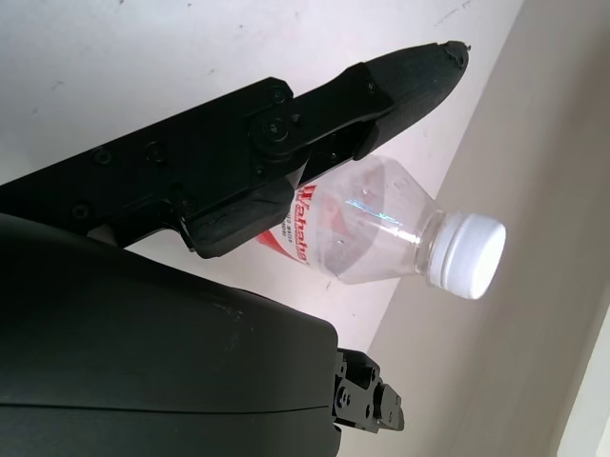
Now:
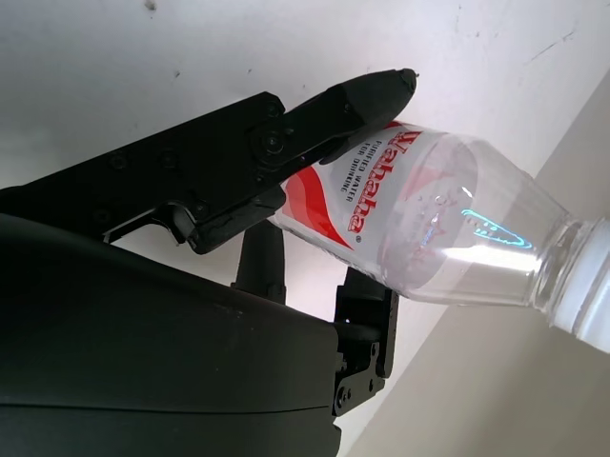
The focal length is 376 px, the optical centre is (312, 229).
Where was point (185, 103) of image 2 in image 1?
[130, 31]
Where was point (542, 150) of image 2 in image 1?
[462, 108]
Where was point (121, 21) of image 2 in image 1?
out of view
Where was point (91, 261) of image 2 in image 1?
on the gripper
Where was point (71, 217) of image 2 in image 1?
on the gripper
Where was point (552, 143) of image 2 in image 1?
[469, 101]
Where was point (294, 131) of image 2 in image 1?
on the gripper
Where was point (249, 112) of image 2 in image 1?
on the gripper
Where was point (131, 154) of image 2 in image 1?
on the gripper
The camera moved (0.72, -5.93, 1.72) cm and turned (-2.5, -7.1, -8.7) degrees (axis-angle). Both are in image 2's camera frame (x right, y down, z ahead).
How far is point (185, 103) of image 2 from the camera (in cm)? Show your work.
In image 1: (130, 31)
Lens distortion: small
Without the rotation = (130, 31) rotated by (2.5, 7.1, 8.7) degrees = (212, -2)
Shift in y = -2 - 103 = -105 px
Pixels from centre = -2 - 229 = -231 px
Depth = (focal length * move down - pixels from centre * move ahead) / shift = (376 * (-5.93) - (-231) * 1.72) / (-105) = (-2229.68 - (-397.32)) / (-105) = -1832.36 / (-105) = 17.5 cm
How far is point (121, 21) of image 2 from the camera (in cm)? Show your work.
In image 1: out of view, so can't triangulate
Depth by eye ~ 14.1 cm
